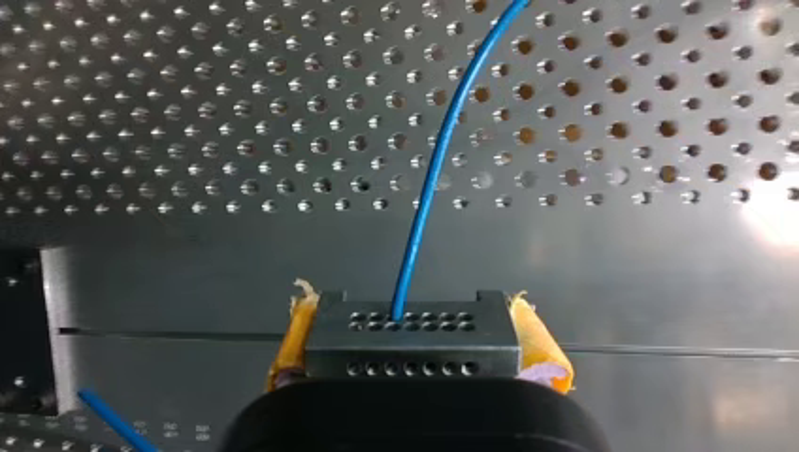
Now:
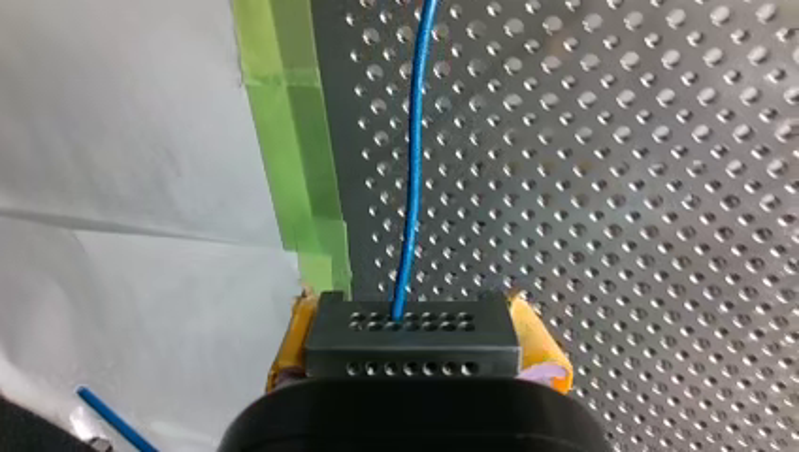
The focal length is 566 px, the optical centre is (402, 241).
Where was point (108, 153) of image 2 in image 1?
out of view
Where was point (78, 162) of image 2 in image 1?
out of view
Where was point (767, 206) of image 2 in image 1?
out of view
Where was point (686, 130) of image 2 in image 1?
out of view
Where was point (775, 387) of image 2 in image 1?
out of view
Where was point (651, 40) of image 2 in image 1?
out of view
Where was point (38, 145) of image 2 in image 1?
out of view
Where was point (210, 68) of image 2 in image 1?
out of view
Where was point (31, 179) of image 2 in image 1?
out of view
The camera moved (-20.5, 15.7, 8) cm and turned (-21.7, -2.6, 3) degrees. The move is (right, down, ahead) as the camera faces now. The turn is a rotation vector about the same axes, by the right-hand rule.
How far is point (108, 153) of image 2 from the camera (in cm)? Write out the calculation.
In image 1: out of view, so can't triangulate
Estimated depth ≈ 41.1 cm
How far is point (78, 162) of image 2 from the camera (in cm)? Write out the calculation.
In image 1: out of view, so can't triangulate
Estimated depth ≈ 42.3 cm
